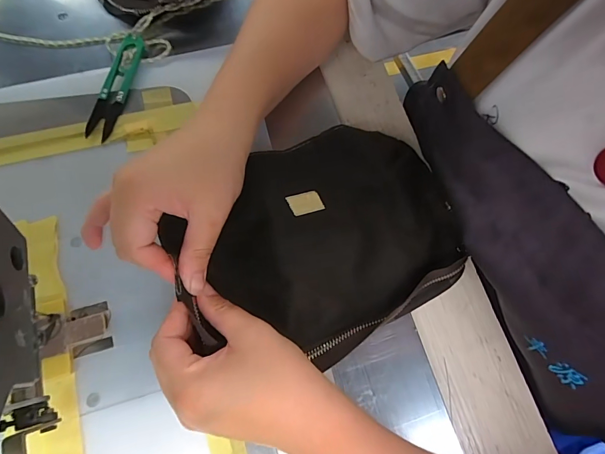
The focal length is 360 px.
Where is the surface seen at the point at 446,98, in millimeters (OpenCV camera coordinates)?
(101, -90, 252)

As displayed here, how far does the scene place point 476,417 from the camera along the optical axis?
0.27 m

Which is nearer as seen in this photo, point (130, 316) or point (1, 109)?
point (130, 316)

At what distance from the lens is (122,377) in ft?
0.83

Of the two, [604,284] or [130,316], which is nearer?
[604,284]

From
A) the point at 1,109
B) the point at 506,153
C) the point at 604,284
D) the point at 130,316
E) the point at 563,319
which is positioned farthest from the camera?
the point at 1,109

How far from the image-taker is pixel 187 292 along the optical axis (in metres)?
0.23

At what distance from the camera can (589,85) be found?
0.651ft

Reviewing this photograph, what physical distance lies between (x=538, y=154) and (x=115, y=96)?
1.090 feet

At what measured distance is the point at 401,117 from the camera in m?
0.35

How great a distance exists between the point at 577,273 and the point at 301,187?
0.19 meters

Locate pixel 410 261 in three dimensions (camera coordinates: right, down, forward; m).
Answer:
(0.085, 0.028, 0.286)

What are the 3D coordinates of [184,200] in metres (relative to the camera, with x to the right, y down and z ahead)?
(-0.072, -0.016, 0.219)

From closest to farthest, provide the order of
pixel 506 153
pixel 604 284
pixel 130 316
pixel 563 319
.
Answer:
pixel 604 284
pixel 563 319
pixel 506 153
pixel 130 316

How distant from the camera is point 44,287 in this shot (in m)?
0.27

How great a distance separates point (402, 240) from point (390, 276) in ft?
0.11

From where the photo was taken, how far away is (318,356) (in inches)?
10.02

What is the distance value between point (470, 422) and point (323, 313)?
0.441ft

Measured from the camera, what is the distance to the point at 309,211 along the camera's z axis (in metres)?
0.29

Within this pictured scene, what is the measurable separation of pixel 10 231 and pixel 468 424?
1.005ft

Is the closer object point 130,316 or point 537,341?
point 537,341

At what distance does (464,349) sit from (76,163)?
1.147 ft

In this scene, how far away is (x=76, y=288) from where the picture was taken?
27.4cm
